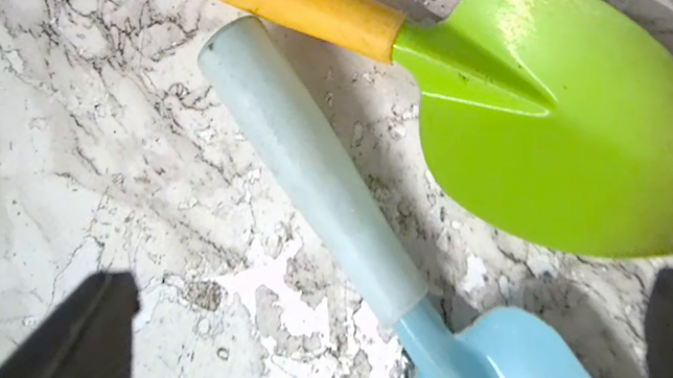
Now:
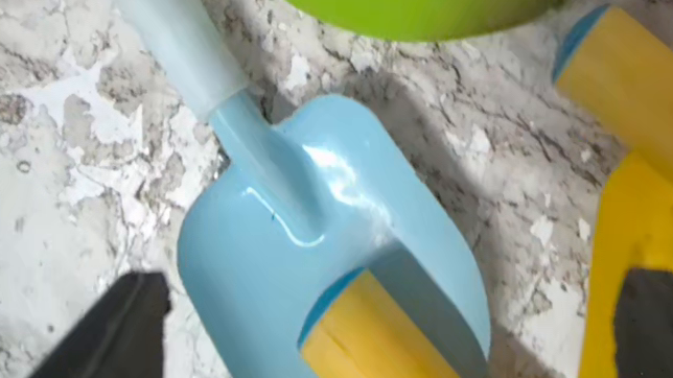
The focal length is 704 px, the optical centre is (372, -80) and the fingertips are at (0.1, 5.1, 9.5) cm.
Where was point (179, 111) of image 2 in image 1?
[361, 306]
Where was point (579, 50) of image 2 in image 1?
out of view
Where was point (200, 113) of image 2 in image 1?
[384, 318]
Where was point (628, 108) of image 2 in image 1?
out of view
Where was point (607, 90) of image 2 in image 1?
out of view
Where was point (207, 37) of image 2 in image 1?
[386, 245]
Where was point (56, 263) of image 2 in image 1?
out of view
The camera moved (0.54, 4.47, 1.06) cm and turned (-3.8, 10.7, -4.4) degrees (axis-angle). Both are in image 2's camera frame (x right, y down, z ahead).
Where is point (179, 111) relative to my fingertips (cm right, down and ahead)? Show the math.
Same point in image 1: (361, 306)
Lens distortion: small, but non-square pixels can throw off triangulation
Depth by eye ≈ 22.3 cm
Right of the camera ≈ -6.1 cm
Down from the camera ≈ 5.6 cm
Offset = (right, down, depth) - fingertips = (-6.1, 5.6, 22.3) - (0.1, 5.1, 9.5) = (-6.2, 0.5, 12.8) cm
If I closed now, would that point be between the fingertips? no
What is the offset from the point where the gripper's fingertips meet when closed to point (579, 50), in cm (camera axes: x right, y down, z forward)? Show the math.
Same point in image 1: out of view, so can't triangulate
Depth by eye ≈ 17.2 cm
Right of the camera ≈ 5.0 cm
Down from the camera ≈ 3.0 cm
Offset = (right, down, depth) - fingertips = (5.0, 3.0, 17.2) - (0.1, 5.1, 9.5) = (4.9, -2.1, 7.7) cm
If I closed now, would that point be between the fingertips? no
